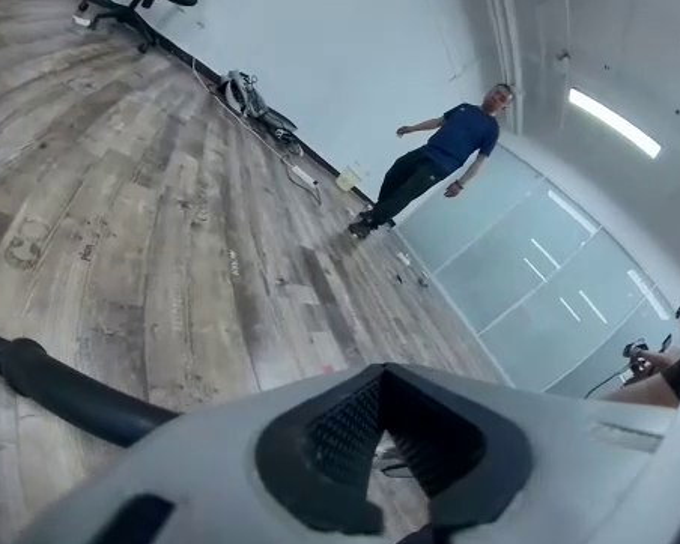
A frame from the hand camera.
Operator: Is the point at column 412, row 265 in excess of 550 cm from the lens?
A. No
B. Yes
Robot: A.
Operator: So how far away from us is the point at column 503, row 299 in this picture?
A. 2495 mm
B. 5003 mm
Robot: A.
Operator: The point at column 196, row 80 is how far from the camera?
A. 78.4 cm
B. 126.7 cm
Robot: B.
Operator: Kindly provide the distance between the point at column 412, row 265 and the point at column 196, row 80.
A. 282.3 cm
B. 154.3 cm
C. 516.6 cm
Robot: A.
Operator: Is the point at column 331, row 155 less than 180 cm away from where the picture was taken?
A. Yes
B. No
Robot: B.
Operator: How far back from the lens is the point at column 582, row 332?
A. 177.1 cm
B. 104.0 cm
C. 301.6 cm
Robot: A.
